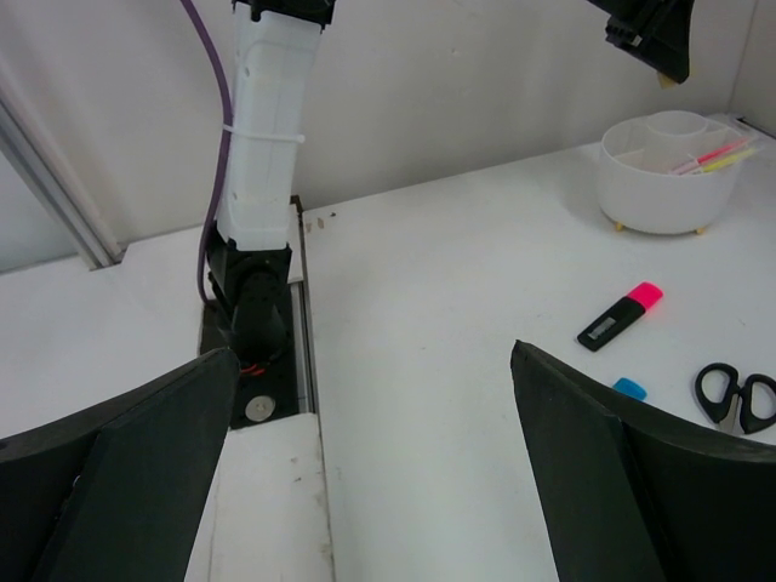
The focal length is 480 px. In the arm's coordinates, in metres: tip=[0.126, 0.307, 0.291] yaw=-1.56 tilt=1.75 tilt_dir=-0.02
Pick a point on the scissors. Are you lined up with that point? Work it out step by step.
Scissors: pixel (734, 406)
Spot straight below the gripper: below the picture
Offset right in the picture ≈ 0.259 m
Offset up in the picture ≈ 0.140 m
Picture right, in the arm's axes = (cos(yaw), sin(yaw)) = (cos(-1.56), sin(-1.56)) = (0.011, -1.000)
Picture up, in the arm's axes = (-sin(yaw), cos(yaw)) = (1.000, 0.011)
Move = offset right · picture right + offset up · picture up = 0.259 · (0.011, -1.000) + 0.140 · (1.000, 0.011) = (0.143, -0.257) m
New position = tip + move = (0.126, 0.307) + (0.143, -0.257) = (0.269, 0.050) m
Distance to move = √(0.143² + (-0.257)²) = 0.294 m
Lined up (within 0.02 m)? 0.294 ≥ 0.02, so no
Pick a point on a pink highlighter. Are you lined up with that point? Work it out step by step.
Pink highlighter: pixel (623, 314)
Spot straight below the gripper: below the picture
Offset right in the picture ≈ 0.207 m
Offset up in the picture ≈ 0.250 m
Picture right, in the arm's axes = (cos(yaw), sin(yaw)) = (cos(-1.56), sin(-1.56)) = (0.011, -1.000)
Picture up, in the arm's axes = (-sin(yaw), cos(yaw)) = (1.000, 0.011)
Move = offset right · picture right + offset up · picture up = 0.207 · (0.011, -1.000) + 0.250 · (1.000, 0.011) = (0.252, -0.204) m
New position = tip + move = (0.126, 0.307) + (0.252, -0.204) = (0.378, 0.103) m
Distance to move = √(0.252² + (-0.204)²) = 0.324 m
Lined up (within 0.02 m)? 0.324 ≥ 0.02, so no
